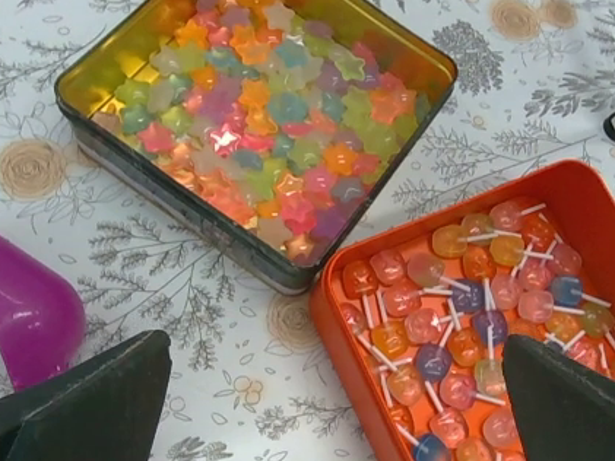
**Question:** Give the depth of the spot at pixel (249, 438) relative to the camera.
**Answer:** 31.1 cm

**Question:** depth from camera for the spot at pixel (8, 197)
**Answer:** 34.3 cm

**Question:** Depth estimate for the spot at pixel (289, 104), please.
**Answer:** 37.4 cm

**Question:** Of the spot at pixel (132, 263) and the spot at pixel (462, 50), which sits deeper in the scene?
**Answer:** the spot at pixel (462, 50)

**Question:** What is the distance between the camera and the spot at pixel (251, 301)?
**Answer:** 33.9 cm

**Question:** How much distance separates the camera from the spot at pixel (525, 47)?
**Answer:** 43.5 cm

